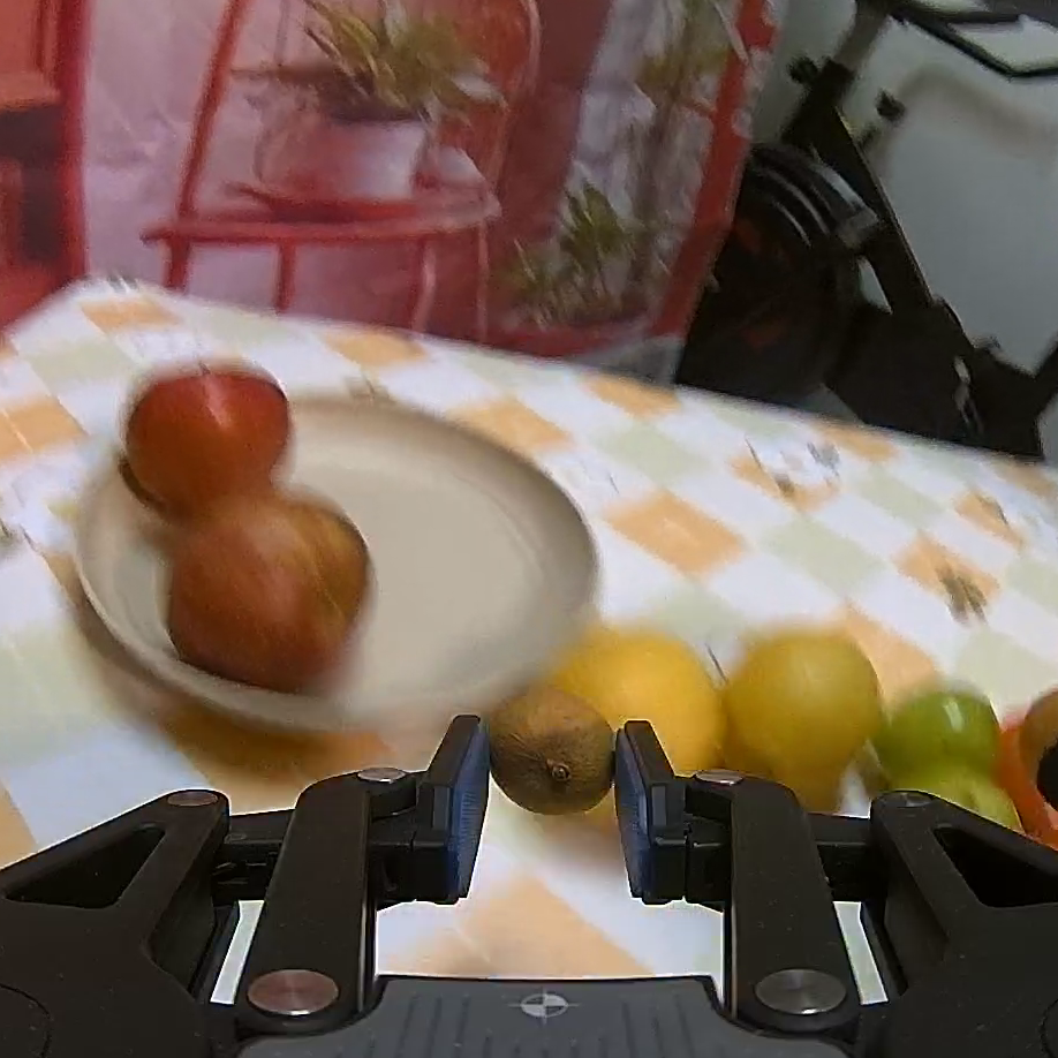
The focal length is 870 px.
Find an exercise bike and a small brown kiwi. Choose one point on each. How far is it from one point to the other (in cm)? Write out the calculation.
Exercise bike: pixel (784, 319), depth ≈ 143.4 cm
Small brown kiwi: pixel (553, 746), depth ≈ 14.7 cm
Offset in the image plane ≈ 58.2 cm
Depth offset = 143.4 − 14.7 = 128.7 cm
Straight-line distance = √(offset in the image plane² + depth offset²) = √(58.2² + 128.7²) = 141.2 cm
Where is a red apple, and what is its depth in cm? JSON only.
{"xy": [208, 435], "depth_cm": 29.6}
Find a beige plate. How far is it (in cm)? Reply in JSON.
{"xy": [483, 553], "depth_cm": 35.0}
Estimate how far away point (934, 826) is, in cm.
8.8
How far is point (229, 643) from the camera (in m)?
0.231
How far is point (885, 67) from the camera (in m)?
1.417
